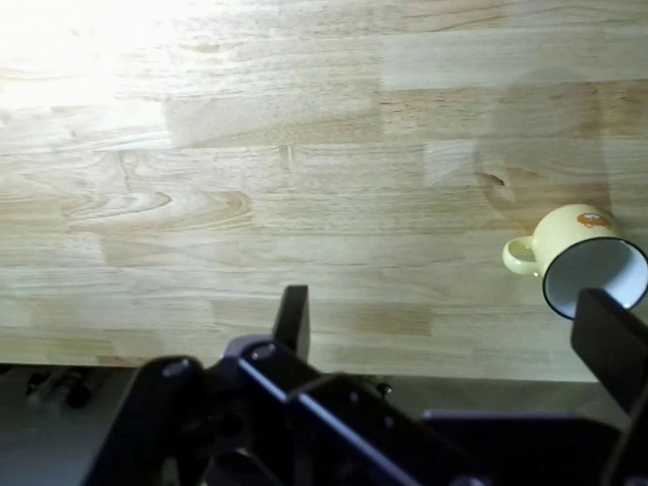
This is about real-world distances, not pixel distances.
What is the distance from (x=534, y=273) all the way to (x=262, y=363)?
43.1 cm

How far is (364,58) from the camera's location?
1.540ft

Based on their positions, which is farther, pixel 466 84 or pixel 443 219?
pixel 443 219

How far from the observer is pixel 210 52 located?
493mm

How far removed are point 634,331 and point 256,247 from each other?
1.636 feet

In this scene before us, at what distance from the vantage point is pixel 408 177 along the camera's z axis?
1.708 feet

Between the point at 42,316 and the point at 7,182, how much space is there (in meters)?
0.204

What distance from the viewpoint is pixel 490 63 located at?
0.453m

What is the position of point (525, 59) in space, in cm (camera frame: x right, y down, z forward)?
(18.5, -16.8, 44.5)

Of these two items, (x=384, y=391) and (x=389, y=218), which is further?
(x=384, y=391)

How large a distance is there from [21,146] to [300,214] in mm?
324

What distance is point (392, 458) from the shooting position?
7.5 centimetres

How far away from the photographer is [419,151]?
1.656 ft

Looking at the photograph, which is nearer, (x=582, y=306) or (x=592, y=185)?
(x=582, y=306)

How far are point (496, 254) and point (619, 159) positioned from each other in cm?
15.4

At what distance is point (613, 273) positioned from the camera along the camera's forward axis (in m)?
0.489

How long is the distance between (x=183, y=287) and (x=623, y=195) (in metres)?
0.520

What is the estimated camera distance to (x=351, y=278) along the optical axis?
596 millimetres

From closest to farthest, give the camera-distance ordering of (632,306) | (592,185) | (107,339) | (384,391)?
1. (632,306)
2. (592,185)
3. (107,339)
4. (384,391)

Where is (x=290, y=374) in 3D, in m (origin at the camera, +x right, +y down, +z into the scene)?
(-0.007, 0.028, 0.106)

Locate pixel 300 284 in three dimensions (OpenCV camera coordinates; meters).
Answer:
(-0.029, 0.051, 0.612)

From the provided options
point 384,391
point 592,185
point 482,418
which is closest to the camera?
point 482,418

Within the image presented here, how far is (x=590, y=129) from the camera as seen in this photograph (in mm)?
465
